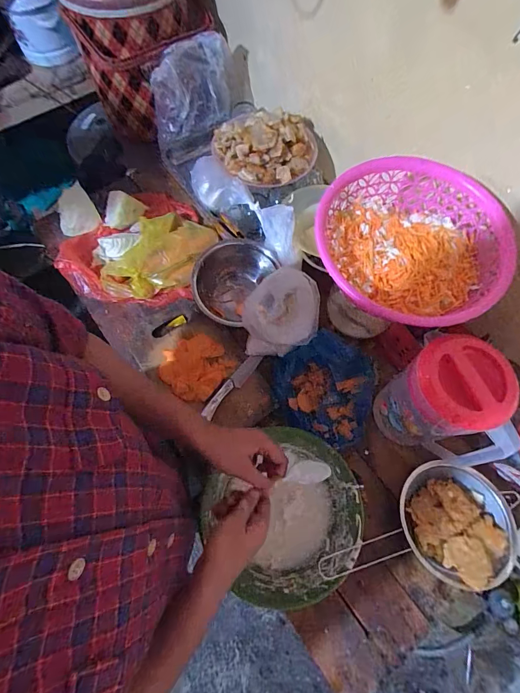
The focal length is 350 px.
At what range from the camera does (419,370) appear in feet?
1.588

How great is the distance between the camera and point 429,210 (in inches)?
21.77

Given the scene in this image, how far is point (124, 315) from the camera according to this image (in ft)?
2.401

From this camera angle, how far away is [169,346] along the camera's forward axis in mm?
685

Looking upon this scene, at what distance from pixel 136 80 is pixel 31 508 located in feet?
3.233

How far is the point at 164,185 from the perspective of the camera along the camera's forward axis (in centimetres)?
90.2

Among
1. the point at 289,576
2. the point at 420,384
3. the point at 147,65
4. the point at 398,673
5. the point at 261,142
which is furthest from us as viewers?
the point at 398,673

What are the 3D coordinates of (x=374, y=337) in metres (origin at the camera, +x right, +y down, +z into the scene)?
(0.226, -0.018, 0.696)

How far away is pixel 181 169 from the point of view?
0.907 meters

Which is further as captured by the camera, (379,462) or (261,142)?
(261,142)

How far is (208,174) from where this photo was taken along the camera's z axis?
31.73 inches

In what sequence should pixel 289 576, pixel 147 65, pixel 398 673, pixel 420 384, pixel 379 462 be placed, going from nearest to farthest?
pixel 420 384 < pixel 289 576 < pixel 379 462 < pixel 147 65 < pixel 398 673

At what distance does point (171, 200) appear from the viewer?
85.6 centimetres

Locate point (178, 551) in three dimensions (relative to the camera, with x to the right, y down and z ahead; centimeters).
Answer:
(-8.6, 21.7, 37.2)

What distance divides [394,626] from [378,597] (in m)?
0.043

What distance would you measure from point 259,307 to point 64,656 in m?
0.457

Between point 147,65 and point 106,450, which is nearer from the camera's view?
point 106,450

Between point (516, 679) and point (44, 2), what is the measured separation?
2490mm

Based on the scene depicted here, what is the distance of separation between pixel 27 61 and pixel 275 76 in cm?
91.5

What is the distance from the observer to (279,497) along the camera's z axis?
0.581 m

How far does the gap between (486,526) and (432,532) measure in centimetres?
9.0

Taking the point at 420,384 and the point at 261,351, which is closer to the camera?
the point at 420,384

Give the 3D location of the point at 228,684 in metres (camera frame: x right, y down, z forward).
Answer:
(-0.101, 1.099, 1.146)
